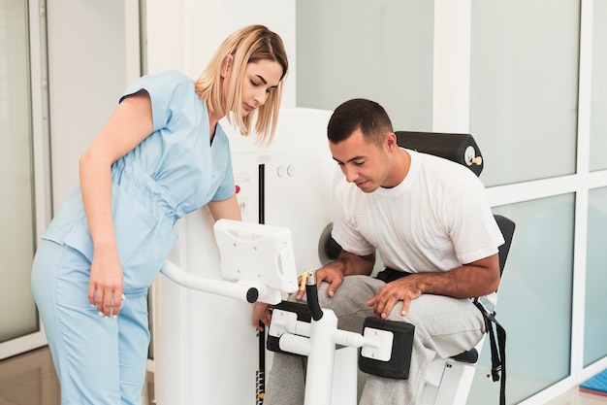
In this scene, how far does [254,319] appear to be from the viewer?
2252mm

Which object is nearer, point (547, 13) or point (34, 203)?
point (547, 13)

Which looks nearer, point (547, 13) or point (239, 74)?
point (239, 74)

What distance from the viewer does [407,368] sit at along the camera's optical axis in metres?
1.85

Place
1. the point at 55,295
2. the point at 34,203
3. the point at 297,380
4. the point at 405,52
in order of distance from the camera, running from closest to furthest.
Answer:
1. the point at 55,295
2. the point at 297,380
3. the point at 405,52
4. the point at 34,203

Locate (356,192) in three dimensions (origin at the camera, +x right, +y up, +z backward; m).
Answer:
(0.15, 0.03, -2.23)

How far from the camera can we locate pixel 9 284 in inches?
148

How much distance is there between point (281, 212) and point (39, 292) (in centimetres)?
78

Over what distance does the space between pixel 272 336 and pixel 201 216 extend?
1.21 ft

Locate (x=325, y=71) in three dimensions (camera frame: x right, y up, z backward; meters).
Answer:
(0.08, 0.46, -2.78)

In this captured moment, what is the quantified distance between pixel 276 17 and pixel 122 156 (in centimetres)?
105

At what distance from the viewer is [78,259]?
1746mm

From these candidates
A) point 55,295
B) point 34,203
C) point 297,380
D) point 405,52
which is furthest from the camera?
point 34,203

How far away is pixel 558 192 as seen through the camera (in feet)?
10.6

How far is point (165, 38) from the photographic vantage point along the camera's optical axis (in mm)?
2166

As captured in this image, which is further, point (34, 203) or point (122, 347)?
point (34, 203)

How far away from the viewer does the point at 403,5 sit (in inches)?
105

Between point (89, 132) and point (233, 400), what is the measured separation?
2028 mm

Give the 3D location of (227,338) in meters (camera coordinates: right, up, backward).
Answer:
(-0.21, -0.38, -2.19)

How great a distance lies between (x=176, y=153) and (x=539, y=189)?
178cm

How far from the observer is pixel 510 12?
288 cm

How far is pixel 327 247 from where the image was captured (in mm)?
2484

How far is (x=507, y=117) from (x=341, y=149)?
3.79ft
